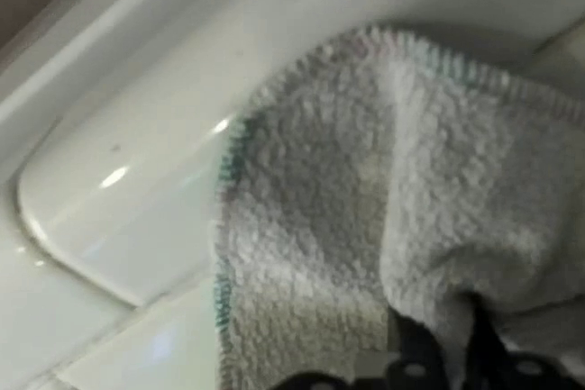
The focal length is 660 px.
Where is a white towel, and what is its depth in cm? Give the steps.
Location: (410, 204)
Opposite edges: (423, 37), (455, 357)
Size in the image = √((455 - 423)² + (357 - 37)²) = 322 px
True size ≈ 6.8 cm
Depth = focal length · true size / size in the image = 660 · 6.8 / 322 = 13.9 cm
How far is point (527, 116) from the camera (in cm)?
13.2
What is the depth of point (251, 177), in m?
0.144
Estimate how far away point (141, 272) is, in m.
0.164
